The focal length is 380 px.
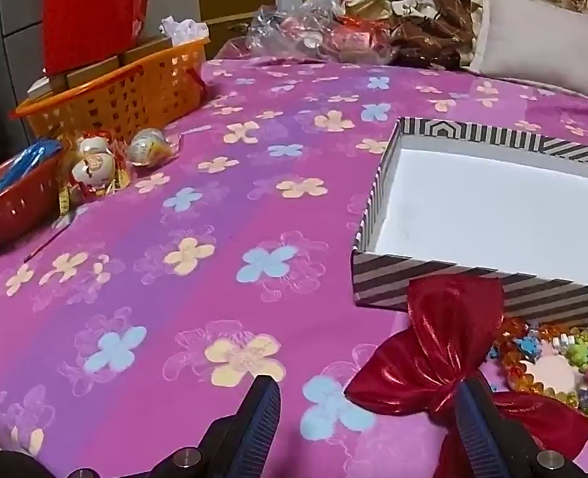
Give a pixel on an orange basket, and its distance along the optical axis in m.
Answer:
(119, 90), 0.436 m

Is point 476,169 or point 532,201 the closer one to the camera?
point 532,201

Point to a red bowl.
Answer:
[2, 201]

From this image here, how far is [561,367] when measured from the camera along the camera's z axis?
0.463 feet

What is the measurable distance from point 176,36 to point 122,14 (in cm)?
10.9

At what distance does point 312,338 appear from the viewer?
193 mm

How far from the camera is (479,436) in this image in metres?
0.079

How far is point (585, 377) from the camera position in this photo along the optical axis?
0.433 ft

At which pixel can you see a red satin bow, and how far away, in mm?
[433, 367], 146 mm

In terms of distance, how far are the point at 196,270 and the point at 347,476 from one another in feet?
0.549

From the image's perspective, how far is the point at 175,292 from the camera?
0.239 m

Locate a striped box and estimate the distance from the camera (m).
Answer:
[556,287], 0.150 m

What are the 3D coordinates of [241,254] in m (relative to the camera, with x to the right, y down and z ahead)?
(-0.036, 0.010, 0.261)

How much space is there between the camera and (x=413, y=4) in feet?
3.002

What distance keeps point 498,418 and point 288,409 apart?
0.342 ft

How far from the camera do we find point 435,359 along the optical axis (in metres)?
0.146

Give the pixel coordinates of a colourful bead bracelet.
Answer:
[563,367]

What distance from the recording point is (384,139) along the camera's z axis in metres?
0.404

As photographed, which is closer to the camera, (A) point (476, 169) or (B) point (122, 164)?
(A) point (476, 169)

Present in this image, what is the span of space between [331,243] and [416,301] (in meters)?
0.102

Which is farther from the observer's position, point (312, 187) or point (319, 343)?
point (312, 187)

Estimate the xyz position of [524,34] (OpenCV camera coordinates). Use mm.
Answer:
(587, -598, 800)
